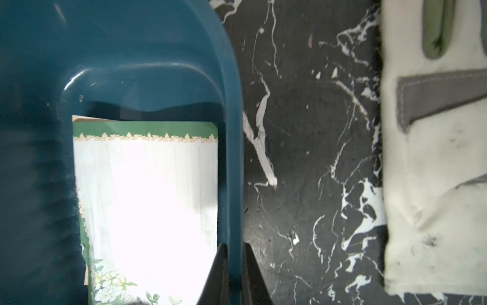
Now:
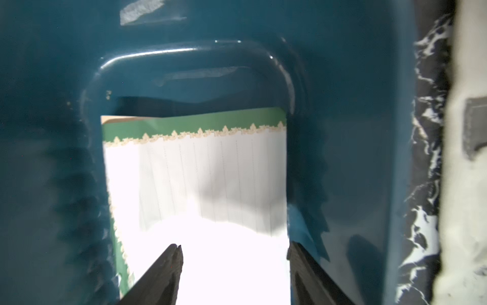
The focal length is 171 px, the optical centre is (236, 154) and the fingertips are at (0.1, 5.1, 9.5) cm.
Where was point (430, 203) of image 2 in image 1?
[375, 175]
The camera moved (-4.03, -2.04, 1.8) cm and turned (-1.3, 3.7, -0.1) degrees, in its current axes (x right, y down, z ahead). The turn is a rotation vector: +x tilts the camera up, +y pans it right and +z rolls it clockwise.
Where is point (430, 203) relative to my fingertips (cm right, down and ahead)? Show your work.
Same point in image 1: (375, 175)
Lens distortion: small
Without the rotation = (375, 175) rotated by (1.3, -3.7, 0.1) degrees = (357, 170)
Parallax in x = 357 - 430 = -73 px
Pixels from centre = 357 - 236 = 121 px
Depth = (focal length · move right - pixels from centre · move ahead) / parallax = (171 · (-4.03) - 121 · 1.8) / (-73) = (-689.13 - 217.8) / (-73) = -906.93 / (-73) = 12.4 cm
Right of the camera ≈ 14.2 cm
Down from the camera ≈ 3.3 cm
From the fingertips = (right, down, depth) - fingertips = (14.2, 3.3, 12.4) - (0.1, 5.1, 9.5) = (14.1, -1.8, 2.9) cm
Would closing now pinch that exact spot? no
